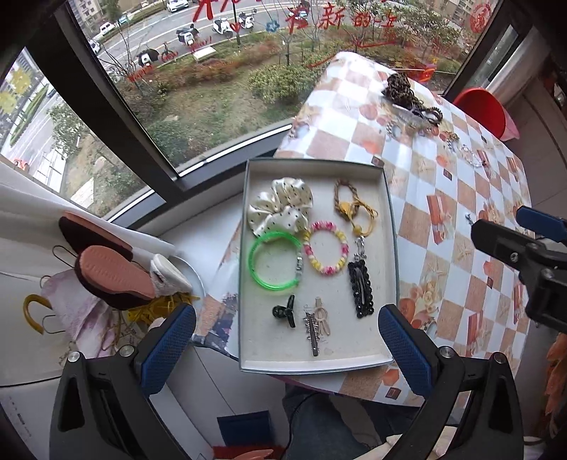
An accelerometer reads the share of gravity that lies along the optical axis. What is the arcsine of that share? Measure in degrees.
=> 74°
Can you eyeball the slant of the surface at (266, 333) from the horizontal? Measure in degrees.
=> 1°
